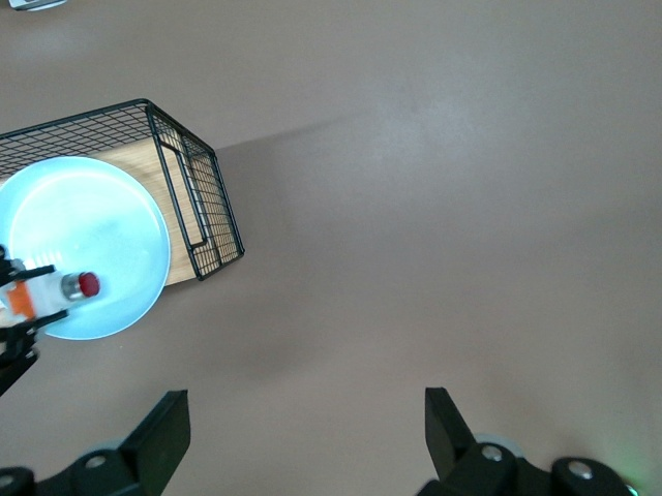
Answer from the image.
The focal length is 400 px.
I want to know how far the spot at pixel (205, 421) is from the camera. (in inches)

23.9

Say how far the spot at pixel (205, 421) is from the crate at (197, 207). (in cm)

37.7

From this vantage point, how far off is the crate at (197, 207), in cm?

39.3

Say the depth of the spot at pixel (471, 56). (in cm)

57.6

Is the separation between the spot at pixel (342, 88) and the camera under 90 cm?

yes

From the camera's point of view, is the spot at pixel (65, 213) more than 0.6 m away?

no

